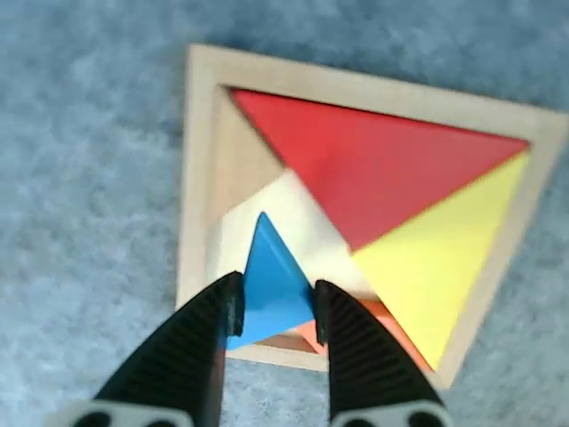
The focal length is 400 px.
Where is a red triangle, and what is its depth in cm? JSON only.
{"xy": [374, 168], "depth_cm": 13.4}
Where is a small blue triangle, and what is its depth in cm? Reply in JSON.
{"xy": [276, 284], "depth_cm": 12.0}
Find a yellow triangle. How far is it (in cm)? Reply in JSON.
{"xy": [421, 269], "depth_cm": 15.1}
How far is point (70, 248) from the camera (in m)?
0.156
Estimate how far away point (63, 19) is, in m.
0.122
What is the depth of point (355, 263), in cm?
15.7
